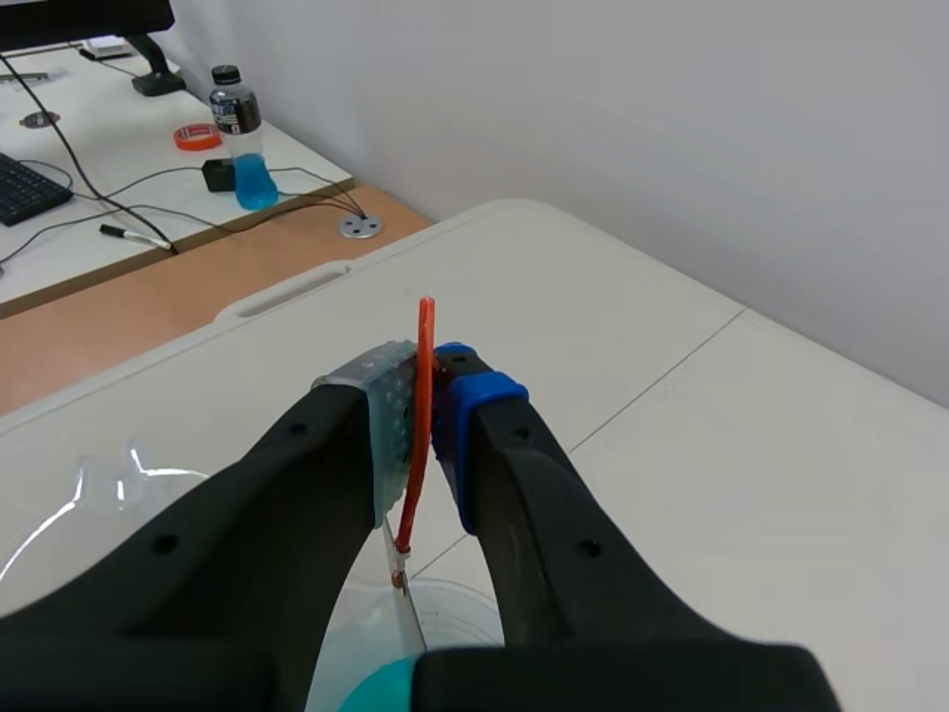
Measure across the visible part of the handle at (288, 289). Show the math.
Actual size: about 12.8 cm
Edge pixels: (215, 322), (349, 262)
Size in the image = sqrt((349 - 215)^2 + (322 - 262)^2) = 147 px
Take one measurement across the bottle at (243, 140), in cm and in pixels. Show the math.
Actual size: about 22.6 cm
Edge pixels: (223, 66), (263, 208)
Size in the image = sqrt((263 - 223)^2 + (208 - 66)^2) = 148 px
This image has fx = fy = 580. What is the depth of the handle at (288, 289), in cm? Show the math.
Distance from the camera = focal length * actual size / size in the image = 580 * 12.8 / 147 = 50.5 cm
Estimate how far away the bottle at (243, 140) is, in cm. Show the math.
Distance from the camera = focal length * actual size / size in the image = 580 * 22.6 / 148 = 88.6 cm
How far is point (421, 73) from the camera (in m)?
0.83
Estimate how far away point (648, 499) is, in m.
0.36
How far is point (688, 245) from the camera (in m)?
0.65
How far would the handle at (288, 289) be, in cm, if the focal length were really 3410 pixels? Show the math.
Distance from the camera = focal length * actual size / size in the image = 3410 * 12.8 / 147 = 296.9 cm
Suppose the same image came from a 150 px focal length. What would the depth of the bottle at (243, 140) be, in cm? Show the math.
Distance from the camera = focal length * actual size / size in the image = 150 * 22.6 / 148 = 22.9 cm
